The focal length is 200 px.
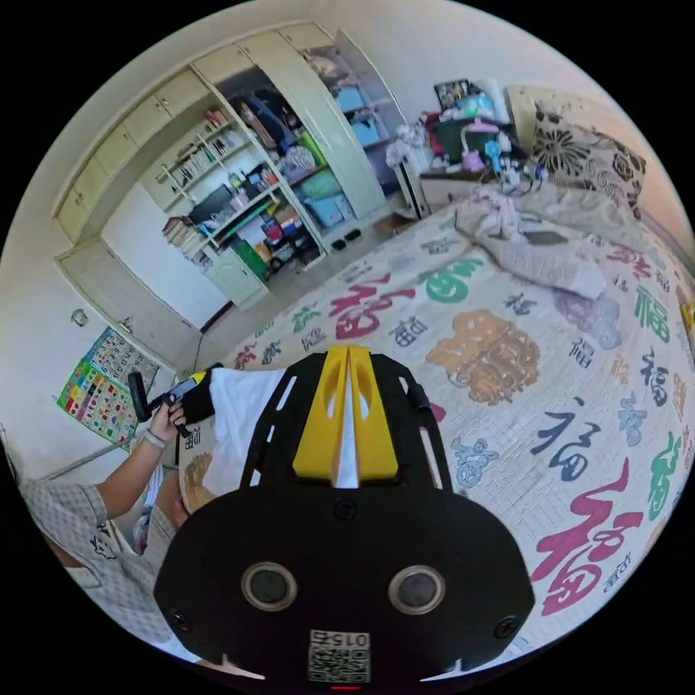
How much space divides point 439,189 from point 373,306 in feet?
3.78

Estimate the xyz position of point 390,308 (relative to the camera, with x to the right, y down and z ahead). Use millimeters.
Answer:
(103, -97, 448)

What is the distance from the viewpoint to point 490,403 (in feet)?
0.79

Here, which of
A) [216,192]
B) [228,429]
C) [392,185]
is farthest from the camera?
[392,185]

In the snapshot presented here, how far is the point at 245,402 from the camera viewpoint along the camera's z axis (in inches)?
18.87

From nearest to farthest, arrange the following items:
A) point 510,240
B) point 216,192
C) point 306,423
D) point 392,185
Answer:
point 306,423 → point 510,240 → point 216,192 → point 392,185

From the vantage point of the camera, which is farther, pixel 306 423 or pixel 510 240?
pixel 510 240

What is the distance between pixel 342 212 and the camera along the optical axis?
1.87m

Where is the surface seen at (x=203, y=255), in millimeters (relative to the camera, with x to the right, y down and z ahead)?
(-1444, -974, 1640)

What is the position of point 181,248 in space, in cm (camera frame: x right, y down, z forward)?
(-156.0, -97.0, 140.8)

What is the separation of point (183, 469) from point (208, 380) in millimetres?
309

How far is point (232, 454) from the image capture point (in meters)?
0.40

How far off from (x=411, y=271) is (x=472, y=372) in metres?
0.33

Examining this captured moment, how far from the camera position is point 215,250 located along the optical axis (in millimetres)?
1621

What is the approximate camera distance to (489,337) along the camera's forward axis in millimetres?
301

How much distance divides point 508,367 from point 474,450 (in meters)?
0.14

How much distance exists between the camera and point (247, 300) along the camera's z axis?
202.7 centimetres

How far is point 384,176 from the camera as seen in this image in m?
1.86

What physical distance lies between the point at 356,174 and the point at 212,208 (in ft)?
4.87

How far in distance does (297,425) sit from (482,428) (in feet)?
0.88

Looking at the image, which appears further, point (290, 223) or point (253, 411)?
point (290, 223)

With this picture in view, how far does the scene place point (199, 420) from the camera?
55.5 cm

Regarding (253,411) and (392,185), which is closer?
(253,411)
